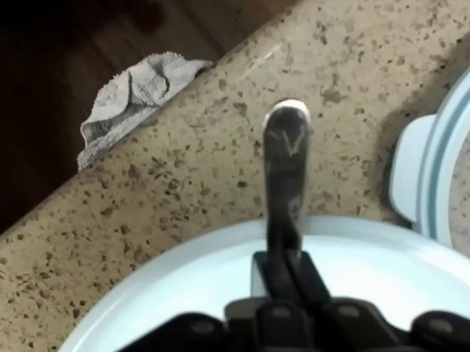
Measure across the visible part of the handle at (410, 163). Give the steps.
Actual size ≈ 4.3 cm
Opposite edges: (401, 215), (418, 118)
Size in the image = sqrt((418 - 401)^2 + (215 - 118)^2) = 98 px
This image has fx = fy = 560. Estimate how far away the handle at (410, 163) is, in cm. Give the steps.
Depth = focal length * actual size / size in the image = 560 * 4.3 / 98 = 24.6 cm
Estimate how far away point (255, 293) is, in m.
0.154
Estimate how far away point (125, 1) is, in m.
1.123
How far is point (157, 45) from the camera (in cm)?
111.8
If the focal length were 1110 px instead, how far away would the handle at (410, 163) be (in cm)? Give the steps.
Depth = focal length * actual size / size in the image = 1110 * 4.3 / 98 = 48.7 cm
